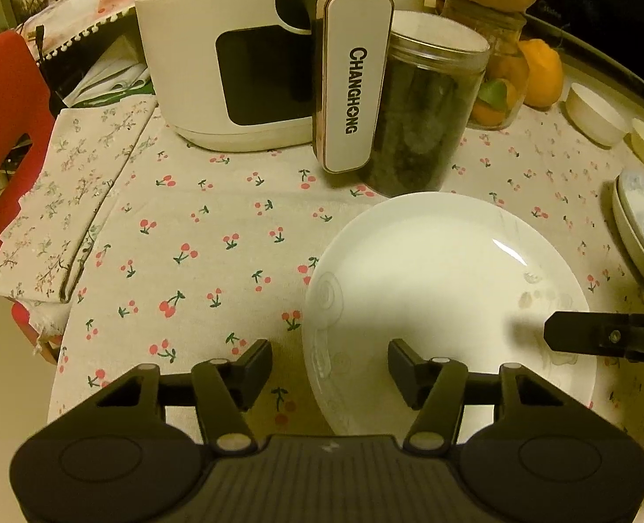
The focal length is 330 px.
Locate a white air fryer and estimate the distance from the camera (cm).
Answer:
(267,50), 16.6 cm

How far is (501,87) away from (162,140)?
31.8cm

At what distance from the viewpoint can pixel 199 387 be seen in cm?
8.1

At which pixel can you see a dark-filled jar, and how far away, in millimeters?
(420, 113), 165 millimeters

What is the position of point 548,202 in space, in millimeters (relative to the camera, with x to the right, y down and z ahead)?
(196, -53, 232)

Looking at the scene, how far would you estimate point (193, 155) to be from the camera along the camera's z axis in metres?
0.245

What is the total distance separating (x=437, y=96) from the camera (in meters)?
0.154

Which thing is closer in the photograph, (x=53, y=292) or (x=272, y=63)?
(x=272, y=63)

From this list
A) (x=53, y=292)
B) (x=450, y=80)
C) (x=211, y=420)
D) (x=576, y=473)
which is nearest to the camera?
(x=576, y=473)

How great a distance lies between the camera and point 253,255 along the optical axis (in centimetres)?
19.6

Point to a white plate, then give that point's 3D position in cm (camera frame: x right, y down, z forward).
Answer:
(442, 279), at (7.1, 1.1, 18.4)

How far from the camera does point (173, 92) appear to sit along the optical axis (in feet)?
0.642

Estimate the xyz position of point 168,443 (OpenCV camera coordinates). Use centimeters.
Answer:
(-3.2, 3.7, 5.5)

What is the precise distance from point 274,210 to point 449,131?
12.4 cm

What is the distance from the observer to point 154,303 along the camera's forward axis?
7.00 inches

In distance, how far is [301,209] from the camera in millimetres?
216

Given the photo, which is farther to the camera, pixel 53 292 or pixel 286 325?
pixel 53 292

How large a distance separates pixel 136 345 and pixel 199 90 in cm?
16.7

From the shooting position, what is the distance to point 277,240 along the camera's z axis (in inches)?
7.98

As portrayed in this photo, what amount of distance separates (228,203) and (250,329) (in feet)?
0.305
